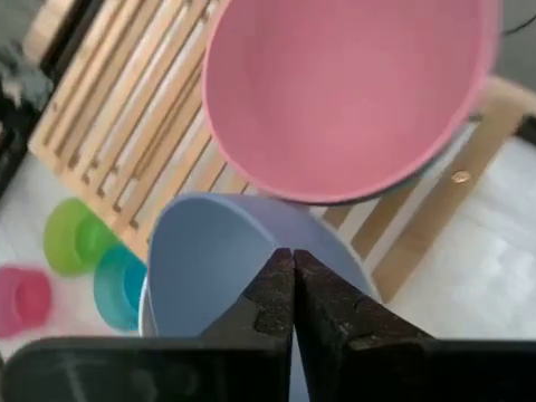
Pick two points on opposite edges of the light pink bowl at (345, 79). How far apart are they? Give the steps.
Physical size ≈ 14.4 cm
Opposite edges: (204, 101), (475, 101)
Size in the image = 475 − 204 = 271 px
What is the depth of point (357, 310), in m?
0.067
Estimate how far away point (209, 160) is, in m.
0.324
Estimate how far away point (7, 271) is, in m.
0.609
